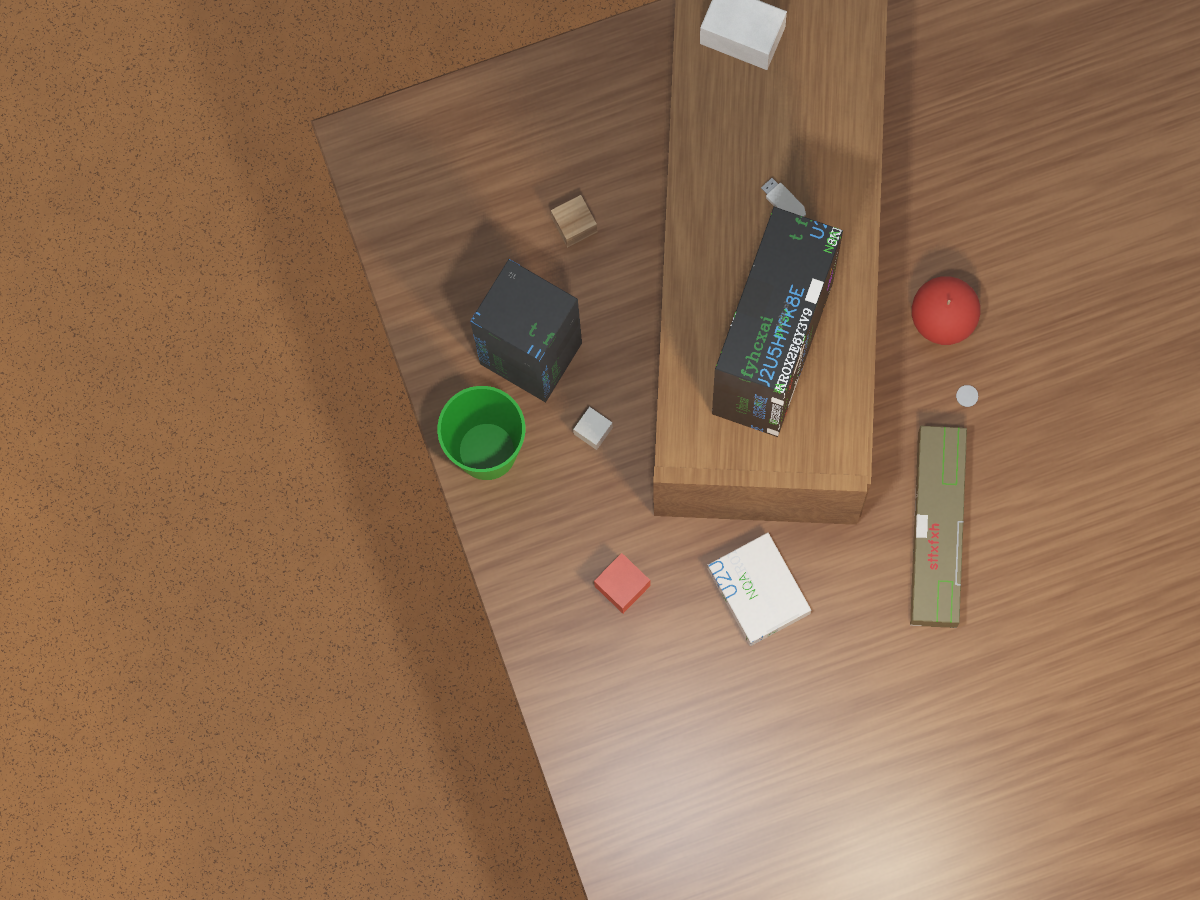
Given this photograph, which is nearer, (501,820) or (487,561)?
(487,561)

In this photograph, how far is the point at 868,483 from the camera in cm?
346.1

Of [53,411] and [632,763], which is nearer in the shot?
[632,763]

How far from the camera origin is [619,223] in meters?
3.70

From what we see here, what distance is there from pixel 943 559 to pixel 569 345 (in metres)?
0.41

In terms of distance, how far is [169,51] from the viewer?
463.2 cm

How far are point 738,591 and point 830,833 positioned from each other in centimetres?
24.6

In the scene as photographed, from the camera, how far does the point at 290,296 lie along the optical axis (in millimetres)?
4573

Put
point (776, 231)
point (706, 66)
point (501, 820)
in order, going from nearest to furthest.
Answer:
point (776, 231) → point (706, 66) → point (501, 820)

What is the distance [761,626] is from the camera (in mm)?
3596

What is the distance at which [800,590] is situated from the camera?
11.820 ft

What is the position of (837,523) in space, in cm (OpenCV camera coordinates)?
(22.9, 7.1, 364.0)

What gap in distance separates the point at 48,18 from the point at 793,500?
152.4 cm

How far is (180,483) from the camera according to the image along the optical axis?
4.53 meters

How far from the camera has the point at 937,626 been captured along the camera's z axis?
11.868ft

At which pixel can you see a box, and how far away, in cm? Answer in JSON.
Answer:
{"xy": [775, 321], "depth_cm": 328.0}

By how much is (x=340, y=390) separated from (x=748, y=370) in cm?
135.2

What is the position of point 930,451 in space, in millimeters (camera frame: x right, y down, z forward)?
(317, 1, 3617)
